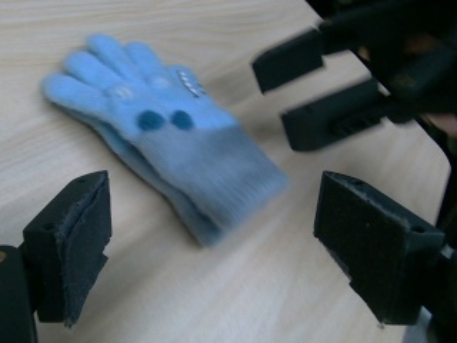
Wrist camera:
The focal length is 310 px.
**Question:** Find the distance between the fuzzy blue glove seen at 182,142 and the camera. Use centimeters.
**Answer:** 15.7 cm.

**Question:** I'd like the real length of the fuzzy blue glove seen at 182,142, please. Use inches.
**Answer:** 4.9 in.

